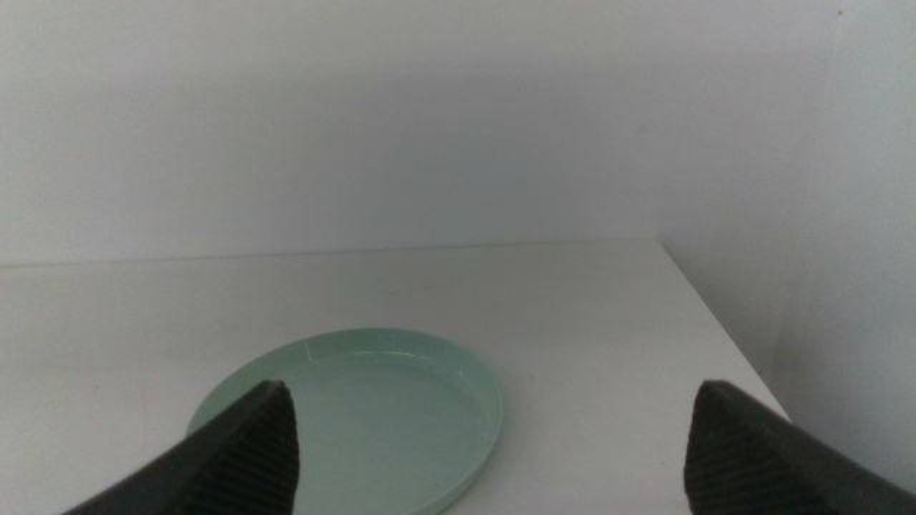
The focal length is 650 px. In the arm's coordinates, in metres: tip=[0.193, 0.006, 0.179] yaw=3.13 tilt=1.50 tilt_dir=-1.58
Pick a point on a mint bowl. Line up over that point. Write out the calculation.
Mint bowl: at (358, 421)
Where the gripper would land: below the picture
Offset right in the picture ≈ -0.072 m
Offset up in the picture ≈ 0.235 m
Picture right, in the arm's axes = (cos(yaw), sin(yaw)) = (cos(3.13), sin(3.13)) = (-1.000, 0.012)
Picture up, in the arm's axes = (-sin(yaw), cos(yaw)) = (-0.012, -1.000)
Move = offset right × picture right + offset up × picture up = -0.072 × (-1.000, 0.012) + 0.235 × (-0.012, -1.000) = (0.069, -0.236) m
Goal = tip + move = (0.193, 0.006) + (0.069, -0.236) = (0.262, -0.230) m
Distance to move = √(0.069² + (-0.236)²) = 0.246 m
Lined up to begin with (within 0.02 m)? 0.246 ≥ 0.02, so no
